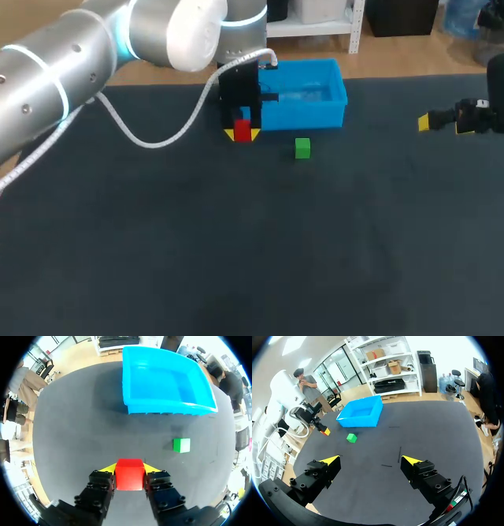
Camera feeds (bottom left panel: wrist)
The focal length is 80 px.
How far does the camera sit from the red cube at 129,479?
3.5 in.
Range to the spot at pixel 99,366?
7.4 in.
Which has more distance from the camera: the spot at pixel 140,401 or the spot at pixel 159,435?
The spot at pixel 159,435.
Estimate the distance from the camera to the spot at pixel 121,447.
6.8 in.
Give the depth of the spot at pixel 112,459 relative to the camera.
6.7 in.
